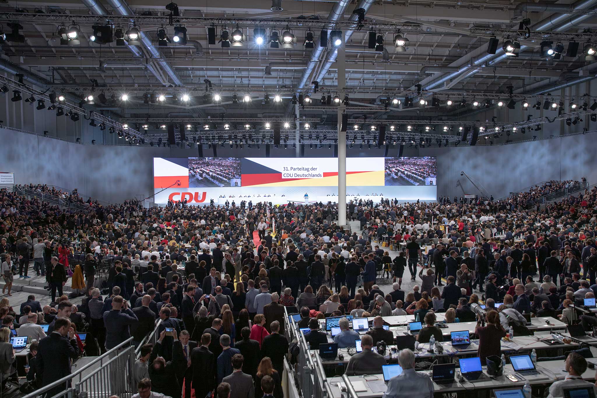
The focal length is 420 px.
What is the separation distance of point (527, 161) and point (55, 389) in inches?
1227

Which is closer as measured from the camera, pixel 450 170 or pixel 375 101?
pixel 375 101

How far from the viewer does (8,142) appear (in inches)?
826

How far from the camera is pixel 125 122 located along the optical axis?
29359mm

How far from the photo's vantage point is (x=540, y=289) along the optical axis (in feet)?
25.0

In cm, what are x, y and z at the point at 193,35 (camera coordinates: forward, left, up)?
(1684, 418, 649)

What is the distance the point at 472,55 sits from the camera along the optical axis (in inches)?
675

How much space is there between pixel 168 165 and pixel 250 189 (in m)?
6.26

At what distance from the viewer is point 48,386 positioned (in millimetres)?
3785

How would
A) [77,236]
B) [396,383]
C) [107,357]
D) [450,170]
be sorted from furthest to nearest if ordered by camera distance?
[450,170]
[77,236]
[107,357]
[396,383]

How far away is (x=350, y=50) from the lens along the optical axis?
17.1 m

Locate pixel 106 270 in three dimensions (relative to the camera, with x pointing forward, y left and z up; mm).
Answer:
(12281, 5568, -2072)

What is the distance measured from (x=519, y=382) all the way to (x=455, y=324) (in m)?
1.87

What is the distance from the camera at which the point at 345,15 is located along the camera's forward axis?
1411 centimetres

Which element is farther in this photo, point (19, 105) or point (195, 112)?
point (195, 112)

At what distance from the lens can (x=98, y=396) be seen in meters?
4.50

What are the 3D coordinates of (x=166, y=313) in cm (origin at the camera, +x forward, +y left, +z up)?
(556, 174, -150)

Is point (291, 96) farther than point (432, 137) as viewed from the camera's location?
No

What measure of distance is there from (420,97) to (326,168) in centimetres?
1363

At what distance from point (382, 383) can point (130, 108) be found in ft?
99.4

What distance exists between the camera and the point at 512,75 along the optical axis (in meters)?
21.0

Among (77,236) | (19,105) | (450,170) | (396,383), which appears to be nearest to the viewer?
(396,383)

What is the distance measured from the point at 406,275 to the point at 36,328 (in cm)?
995
